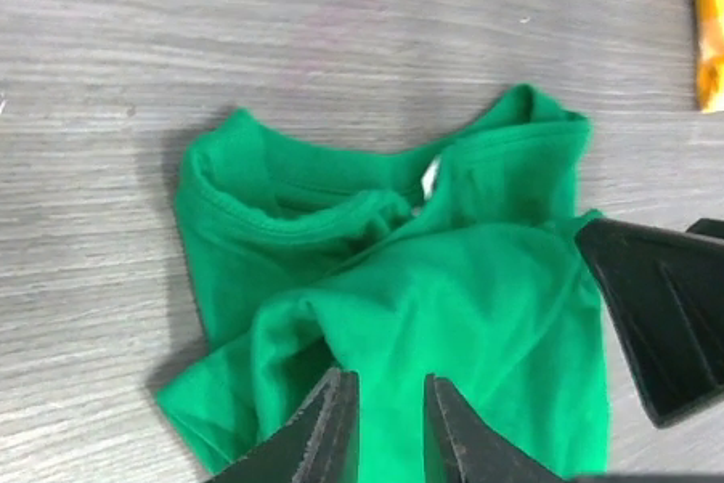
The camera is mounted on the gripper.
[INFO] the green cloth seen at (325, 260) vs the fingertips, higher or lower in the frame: higher
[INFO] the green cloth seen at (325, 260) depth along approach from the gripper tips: 0.088 metres
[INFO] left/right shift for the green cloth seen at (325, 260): left: 0.026 metres
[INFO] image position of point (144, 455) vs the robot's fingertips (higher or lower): lower
